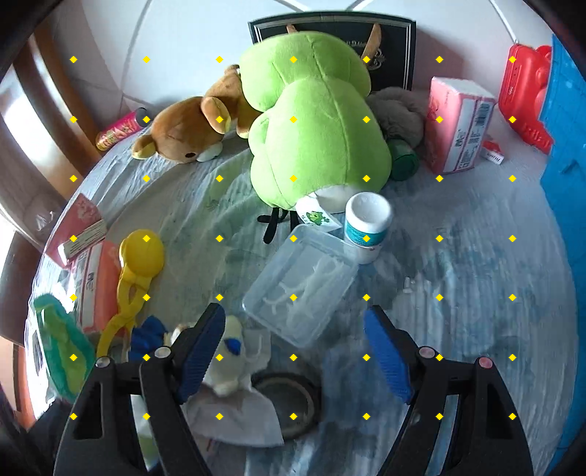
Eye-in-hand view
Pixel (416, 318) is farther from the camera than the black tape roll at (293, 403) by 2.2 centimetres.
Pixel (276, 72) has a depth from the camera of 15.8 centimetres.
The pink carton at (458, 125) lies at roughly 16.2 centimetres from the camera.
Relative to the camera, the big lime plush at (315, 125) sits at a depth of 14.6 centimetres.
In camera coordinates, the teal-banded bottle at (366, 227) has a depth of 14.5 centimetres.
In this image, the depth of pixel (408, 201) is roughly 21.5 centimetres.
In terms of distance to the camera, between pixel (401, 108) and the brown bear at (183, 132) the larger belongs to the brown bear at (183, 132).
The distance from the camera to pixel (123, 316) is 16.7 centimetres.
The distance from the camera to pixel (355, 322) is 16.7 centimetres.
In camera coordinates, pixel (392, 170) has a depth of 21.5 centimetres.
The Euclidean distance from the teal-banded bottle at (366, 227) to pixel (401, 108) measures 17.2 centimetres.
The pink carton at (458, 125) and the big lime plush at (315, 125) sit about 16.4 centimetres from each other.
